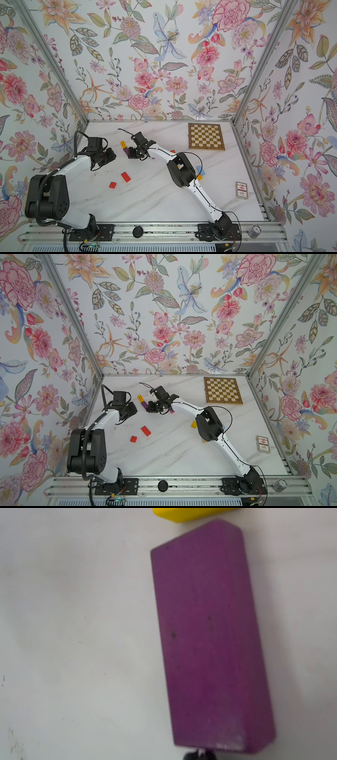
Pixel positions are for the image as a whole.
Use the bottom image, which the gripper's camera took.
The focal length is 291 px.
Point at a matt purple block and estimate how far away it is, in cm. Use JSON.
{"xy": [212, 635], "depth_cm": 7.8}
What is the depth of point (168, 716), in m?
0.109
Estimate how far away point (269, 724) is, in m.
0.081
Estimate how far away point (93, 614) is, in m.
0.139
